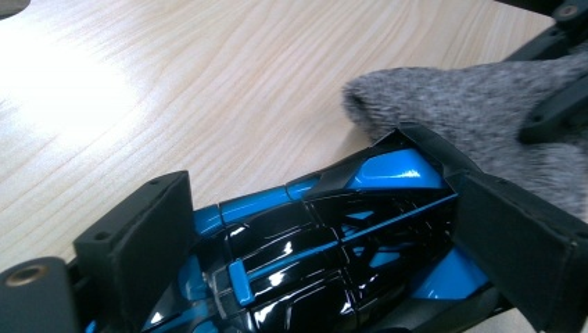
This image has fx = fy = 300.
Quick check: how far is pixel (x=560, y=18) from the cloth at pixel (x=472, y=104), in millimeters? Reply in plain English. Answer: The vector from pixel (x=560, y=18) to the cloth at pixel (x=472, y=104) has a length of 67 mm.
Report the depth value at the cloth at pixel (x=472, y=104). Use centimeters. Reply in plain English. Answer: Looking through the camera, the cloth at pixel (x=472, y=104) is about 12.7 cm away.
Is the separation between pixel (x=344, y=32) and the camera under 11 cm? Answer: no
